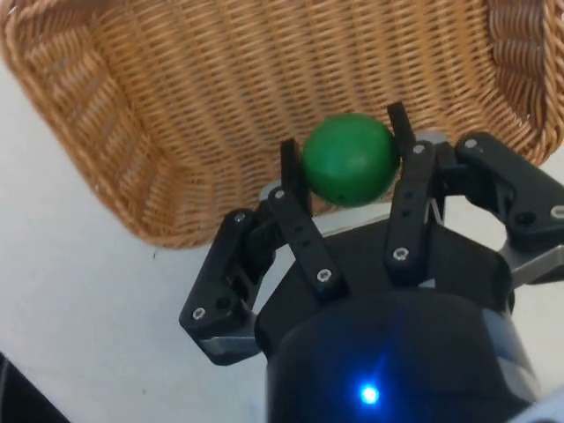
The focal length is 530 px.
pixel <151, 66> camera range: 35.2 centimeters
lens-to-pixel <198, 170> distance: 40.4 centimeters
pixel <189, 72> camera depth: 35.4 centimeters
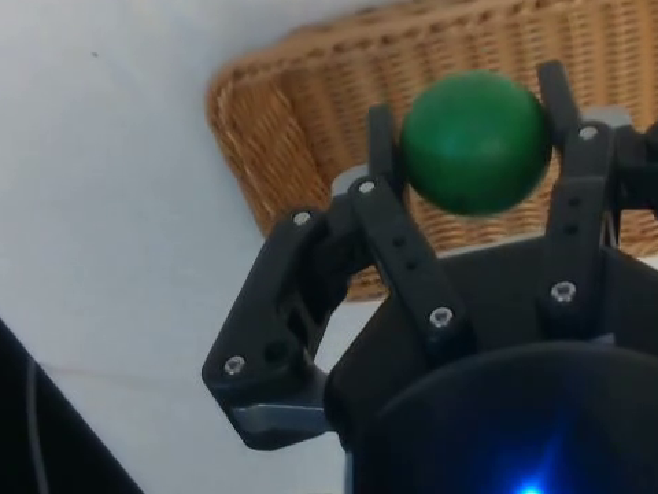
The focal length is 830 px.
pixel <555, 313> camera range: 13.0 centimeters
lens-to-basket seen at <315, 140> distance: 49.7 centimeters
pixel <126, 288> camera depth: 62.0 centimeters
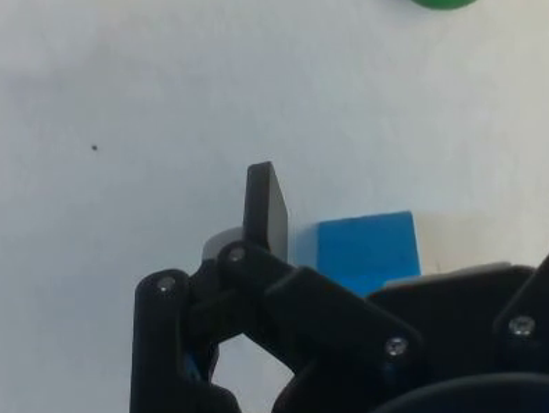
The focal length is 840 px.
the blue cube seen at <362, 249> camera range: 41.5 centimeters
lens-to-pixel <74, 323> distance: 48.9 centimeters
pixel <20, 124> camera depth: 42.1 centimeters
